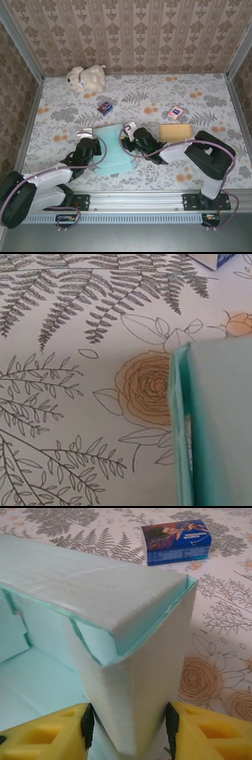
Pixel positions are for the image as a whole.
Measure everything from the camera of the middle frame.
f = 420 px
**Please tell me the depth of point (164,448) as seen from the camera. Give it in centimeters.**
Maybe 16.8 cm.

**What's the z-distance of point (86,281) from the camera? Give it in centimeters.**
Somewhere near 22.0 cm.

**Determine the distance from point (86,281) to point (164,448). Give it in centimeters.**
I'd say 9.9 cm.

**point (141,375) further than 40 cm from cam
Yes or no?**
No

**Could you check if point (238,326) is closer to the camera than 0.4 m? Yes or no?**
Yes

